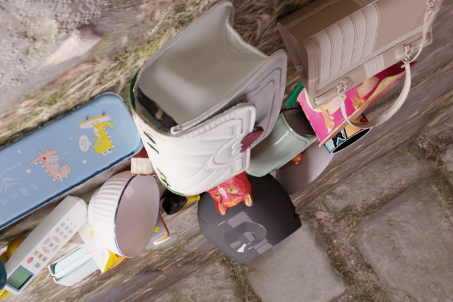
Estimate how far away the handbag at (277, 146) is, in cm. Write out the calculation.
Opposite edges: (246, 171), (309, 124)
Actual size across the line of sight: about 13.6 cm
Size in the image = sqrt((309 - 246)^2 + (171 - 124)^2) = 79 px
Focal length: about 560 px
Depth = focal length * actual size / size in the image = 560 * 13.6 / 79 = 96.4 cm
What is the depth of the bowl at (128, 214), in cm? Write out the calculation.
Opposite edges: (125, 171), (125, 257)
Actual size across the line of sight: about 11.7 cm
Size in the image = 257 - 171 = 86 px
Depth = focal length * actual size / size in the image = 560 * 11.7 / 86 = 76.2 cm
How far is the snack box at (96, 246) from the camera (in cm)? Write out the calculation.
Opposite edges: (79, 229), (117, 265)
Actual size across the line of sight: about 7.9 cm
Size in the image = sqrt((117 - 79)^2 + (265 - 229)^2) = 52 px
Depth = focal length * actual size / size in the image = 560 * 7.9 / 52 = 85.1 cm
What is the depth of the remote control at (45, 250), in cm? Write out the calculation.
Opposite edges: (84, 200), (4, 288)
Actual size across the line of sight: about 15.3 cm
Size in the image = sqrt((84 - 4)^2 + (288 - 200)^2) = 119 px
Depth = focal length * actual size / size in the image = 560 * 15.3 / 119 = 72.0 cm
